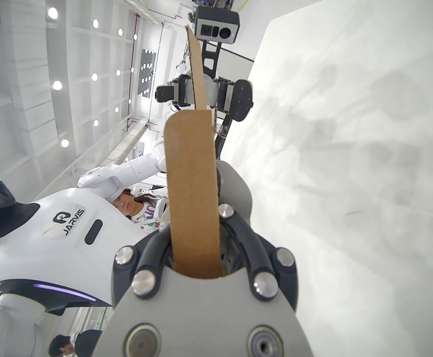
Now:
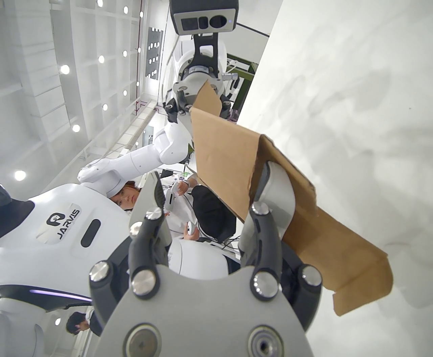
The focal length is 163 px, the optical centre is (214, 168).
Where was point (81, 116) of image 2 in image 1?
[70, 131]
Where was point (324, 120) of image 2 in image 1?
[298, 128]
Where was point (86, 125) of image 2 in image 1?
[75, 140]
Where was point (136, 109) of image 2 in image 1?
[127, 125]
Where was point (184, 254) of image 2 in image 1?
hidden
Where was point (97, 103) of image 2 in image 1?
[88, 119]
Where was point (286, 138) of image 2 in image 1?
[269, 144]
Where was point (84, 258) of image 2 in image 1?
[87, 254]
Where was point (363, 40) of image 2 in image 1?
[323, 66]
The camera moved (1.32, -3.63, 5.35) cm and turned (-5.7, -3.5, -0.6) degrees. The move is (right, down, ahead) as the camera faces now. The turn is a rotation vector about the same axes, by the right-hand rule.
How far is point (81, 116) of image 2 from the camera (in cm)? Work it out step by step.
Same point in image 1: (70, 131)
Lens distortion: too large to triangulate
Depth: about 432.7 cm
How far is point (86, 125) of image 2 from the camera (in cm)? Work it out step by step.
Same point in image 1: (75, 140)
Lens distortion: too large to triangulate
Depth: about 457.1 cm
